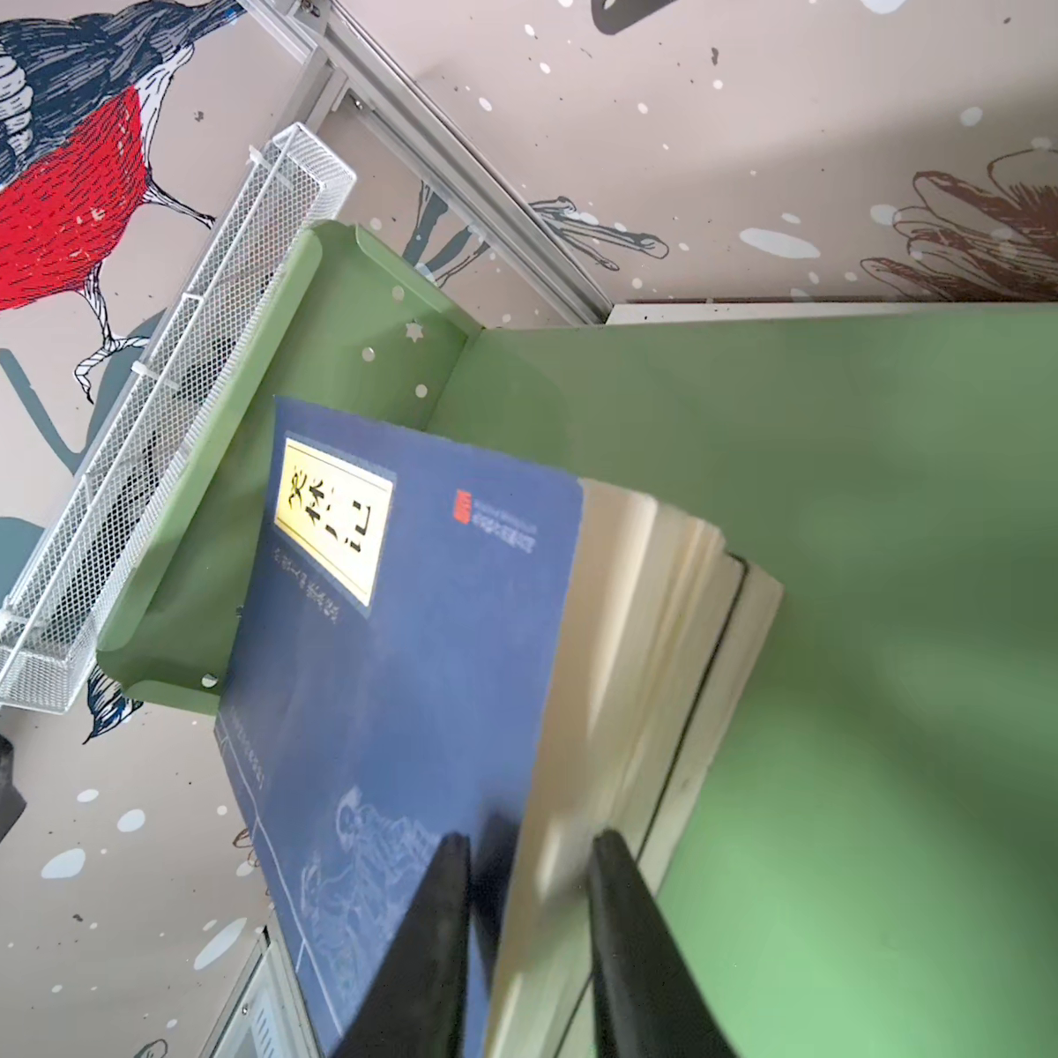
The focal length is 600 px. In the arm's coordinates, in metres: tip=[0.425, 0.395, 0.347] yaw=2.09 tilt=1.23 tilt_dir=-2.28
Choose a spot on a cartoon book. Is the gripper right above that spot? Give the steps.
Cartoon book: pixel (505, 629)
Spot straight below the gripper: (522, 859)
Gap right in the picture ≈ 0.007 m, ignoring height (the point only appears left of the landing spot because of the viewpoint)
Gap up in the picture ≈ 0.031 m
Picture right, in the arm's axes = (cos(yaw), sin(yaw)) = (cos(2.09), sin(2.09)) = (-0.496, 0.868)
Picture up, in the arm's axes = (-sin(yaw), cos(yaw)) = (-0.868, -0.496)
Move = gap right · picture right + gap up · picture up = 0.007 · (-0.496, 0.868) + 0.031 · (-0.868, -0.496) = (-0.030, -0.009) m
Target = tip + move = (0.425, 0.395) + (-0.030, -0.009) = (0.395, 0.386) m
Length of the move = √((-0.030)² + (-0.009)²) = 0.031 m
Lined up (within 0.02 m)? 0.031 ≥ 0.02, so no
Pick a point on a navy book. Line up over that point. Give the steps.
Navy book: pixel (399, 629)
Spot straight below the gripper: (522, 859)
Gap right in the picture ≈ -0.032 m
Gap up in the picture ≈ 0.045 m
Picture right, in the arm's axes = (cos(yaw), sin(yaw)) = (cos(2.09), sin(2.09)) = (-0.496, 0.868)
Picture up, in the arm's axes = (-sin(yaw), cos(yaw)) = (-0.868, -0.496)
Move = gap right · picture right + gap up · picture up = -0.032 · (-0.496, 0.868) + 0.045 · (-0.868, -0.496) = (-0.023, -0.050) m
Target = tip + move = (0.425, 0.395) + (-0.023, -0.050) = (0.402, 0.345) m
Length of the move = √((-0.023)² + (-0.050)²) = 0.055 m
Lined up before the move (within 0.02 m)? 0.055 ≥ 0.02, so no
